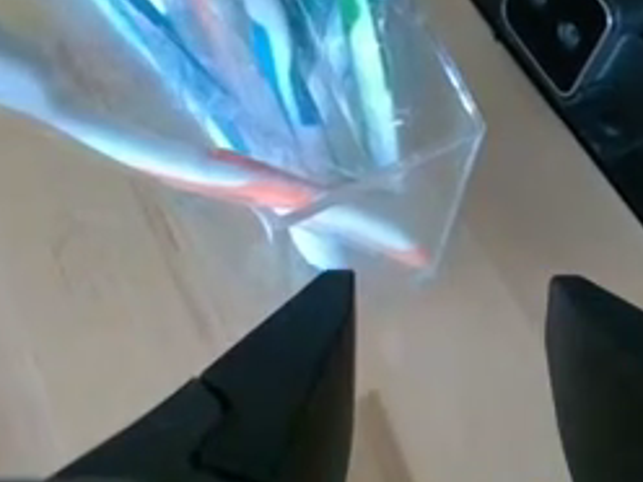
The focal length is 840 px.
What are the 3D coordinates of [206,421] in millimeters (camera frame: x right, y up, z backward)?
(-9, -15, -70)

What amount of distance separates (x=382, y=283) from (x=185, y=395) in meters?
0.185

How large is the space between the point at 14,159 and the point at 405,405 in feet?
0.485

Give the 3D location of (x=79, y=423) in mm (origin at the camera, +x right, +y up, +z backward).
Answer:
(-66, -50, -238)

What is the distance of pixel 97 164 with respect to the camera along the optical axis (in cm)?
27.6

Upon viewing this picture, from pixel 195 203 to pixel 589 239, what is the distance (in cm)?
12.7

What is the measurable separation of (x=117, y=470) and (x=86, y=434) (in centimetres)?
18.4

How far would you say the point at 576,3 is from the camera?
0.254 metres

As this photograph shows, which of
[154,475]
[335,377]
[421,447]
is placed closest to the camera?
[154,475]

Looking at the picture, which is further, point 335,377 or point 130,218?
point 130,218

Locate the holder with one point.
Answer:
[317, 94]

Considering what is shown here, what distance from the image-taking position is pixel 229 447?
0.217 ft

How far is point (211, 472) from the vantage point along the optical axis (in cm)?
6.2

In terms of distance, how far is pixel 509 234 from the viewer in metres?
0.266

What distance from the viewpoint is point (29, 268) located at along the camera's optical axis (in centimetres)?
25.9

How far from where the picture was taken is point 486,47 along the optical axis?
0.988 ft

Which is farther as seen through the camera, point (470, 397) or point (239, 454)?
point (470, 397)

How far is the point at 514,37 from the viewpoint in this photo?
0.951ft
